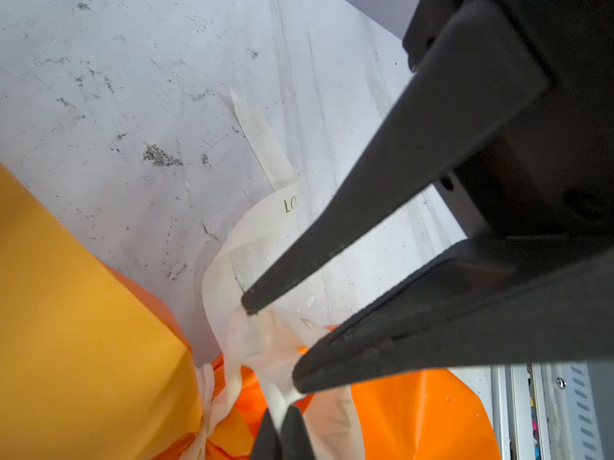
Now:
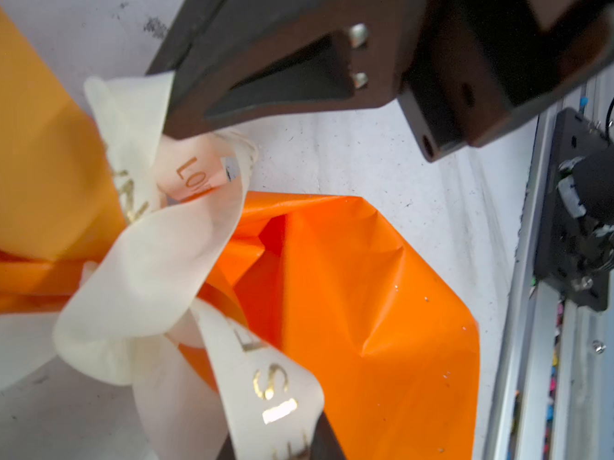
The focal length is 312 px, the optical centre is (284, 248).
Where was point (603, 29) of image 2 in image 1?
moved
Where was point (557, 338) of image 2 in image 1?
[530, 380]
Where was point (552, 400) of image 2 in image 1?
[536, 440]
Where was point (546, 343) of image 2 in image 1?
[523, 387]
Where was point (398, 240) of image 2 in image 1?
hidden
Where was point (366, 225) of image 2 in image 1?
hidden
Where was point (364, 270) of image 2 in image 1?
[396, 386]
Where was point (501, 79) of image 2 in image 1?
moved
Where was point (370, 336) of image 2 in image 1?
[414, 451]
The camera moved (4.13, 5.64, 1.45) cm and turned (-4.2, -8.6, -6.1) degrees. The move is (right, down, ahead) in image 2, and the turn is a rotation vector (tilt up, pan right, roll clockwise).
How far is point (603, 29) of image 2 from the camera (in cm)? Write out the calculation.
Match in image 1: it moved, so can't triangulate
Estimated depth ≈ 5.0 cm
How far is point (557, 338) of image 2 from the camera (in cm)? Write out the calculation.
Match in image 1: (530, 380)
Lens distortion: small, but non-square pixels can throw off triangulation
Estimated depth ≈ 26.0 cm
